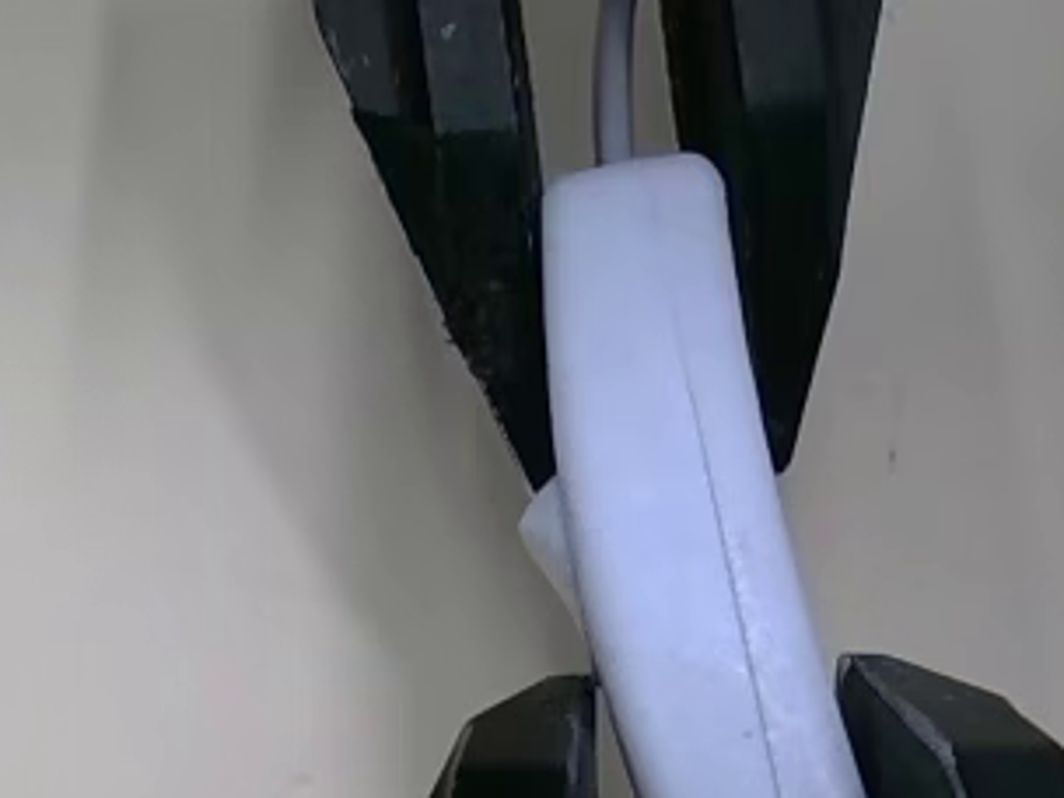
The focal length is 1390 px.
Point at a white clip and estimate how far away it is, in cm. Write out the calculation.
Position in the image: (659, 526)
Edge pixels: (559, 586), (784, 533)
Size in the image = √((784 − 559)² + (586 − 533)²) = 231 px
True size ≈ 1.6 cm
Depth = focal length × true size ÷ size in the image = 1390 × 1.6 ÷ 231 = 9.6 cm
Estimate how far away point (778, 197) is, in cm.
10.5
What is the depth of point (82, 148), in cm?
16.9
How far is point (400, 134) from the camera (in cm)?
10.3
